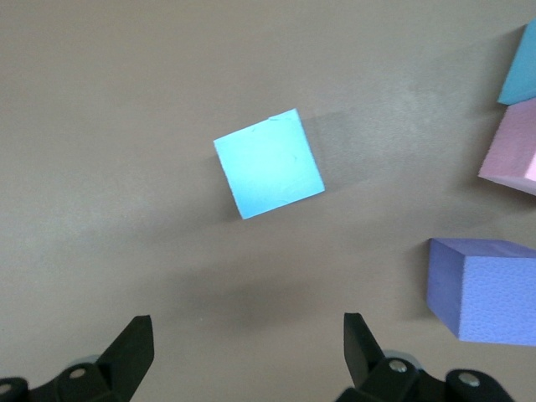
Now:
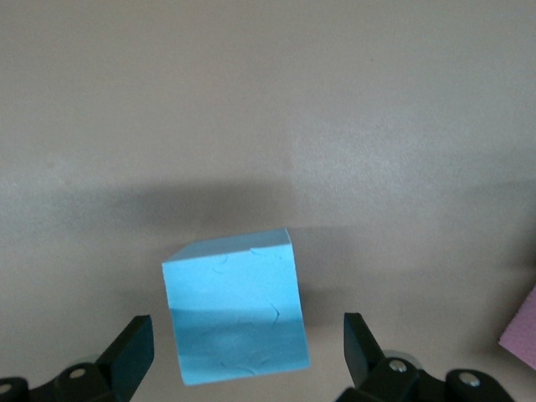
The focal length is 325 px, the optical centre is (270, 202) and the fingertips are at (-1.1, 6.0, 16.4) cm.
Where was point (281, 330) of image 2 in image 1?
[300, 167]
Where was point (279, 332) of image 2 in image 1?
[298, 170]
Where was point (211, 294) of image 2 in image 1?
[249, 154]
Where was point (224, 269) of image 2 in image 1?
[254, 135]
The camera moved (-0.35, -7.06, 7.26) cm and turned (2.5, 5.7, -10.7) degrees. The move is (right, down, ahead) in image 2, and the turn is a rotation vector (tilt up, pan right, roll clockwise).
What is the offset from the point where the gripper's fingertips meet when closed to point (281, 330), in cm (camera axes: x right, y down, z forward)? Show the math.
Same point in image 1: (300, 167)
Lens distortion: small
Without the rotation = (300, 167) rotated by (-2.5, -5.7, 10.7) degrees = (272, 184)
Disparity in y = 184 - 330 = -146 px
Pixels from centre = 184 - 202 = -18 px
Depth = (focal length × move down - pixels from centre × move ahead) / disparity = (325 × (-7.06) - (-18) × 7.26) / (-146) = (-2294.5 - (-130.68)) / (-146) = -2163.82 / (-146) = 14.8 cm
Right of the camera = (x - centre x) × depth / focal length = (281 - 270) × 14.8 / 325 = 0.5 cm
Down from the camera = (y - centre y) × depth / focal length = (330 - 202) × 14.8 / 325 = 5.8 cm
From the fingertips = (right, down, depth) - fingertips = (0.5, 5.8, 14.8) - (-1.1, 6.0, 16.4) = (1.6, -0.2, -1.6) cm
Between the fingers? yes
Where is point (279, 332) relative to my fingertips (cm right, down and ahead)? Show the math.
Same point in image 1: (298, 170)
Lens distortion: small
Without the rotation = (298, 170) rotated by (-2.5, -5.7, 10.7) degrees = (270, 187)
Disparity in y = 187 - 332 = -145 px
Pixels from centre = 187 - 202 = -15 px
Depth = (focal length × move down - pixels from centre × move ahead) / disparity = (325 × (-7.06) - (-15) × 7.26) / (-145) = (-2294.5 - (-108.9)) / (-145) = -2185.6 / (-145) = 15.1 cm
Right of the camera = (x - centre x) × depth / focal length = (279 - 270) × 15.1 / 325 = 0.4 cm
Down from the camera = (y - centre y) × depth / focal length = (332 - 202) × 15.1 / 325 = 6.0 cm
From the fingertips = (right, down, depth) - fingertips = (0.4, 6.0, 15.1) - (-1.1, 6.0, 16.4) = (1.5, 0.0, -1.3) cm
Between the fingers? yes
